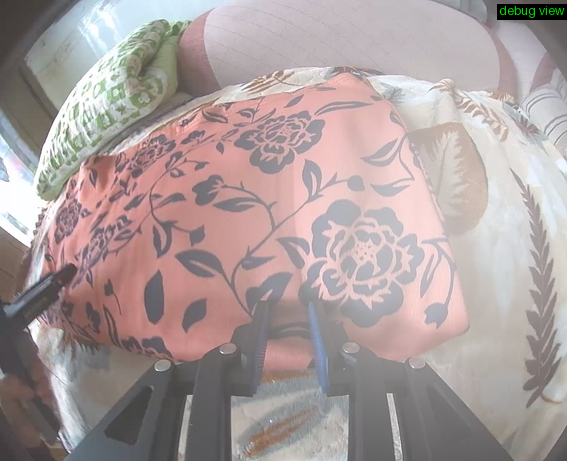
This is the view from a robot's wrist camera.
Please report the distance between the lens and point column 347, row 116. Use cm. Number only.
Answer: 13.9
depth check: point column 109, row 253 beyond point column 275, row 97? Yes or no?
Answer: No.
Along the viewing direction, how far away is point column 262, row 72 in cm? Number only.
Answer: 30.8
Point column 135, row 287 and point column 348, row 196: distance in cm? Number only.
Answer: 15.2
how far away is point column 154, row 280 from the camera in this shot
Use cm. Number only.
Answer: 12.3
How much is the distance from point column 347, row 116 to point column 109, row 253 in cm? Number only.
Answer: 22.0
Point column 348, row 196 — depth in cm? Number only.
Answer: 12.1
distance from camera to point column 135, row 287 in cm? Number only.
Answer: 12.3
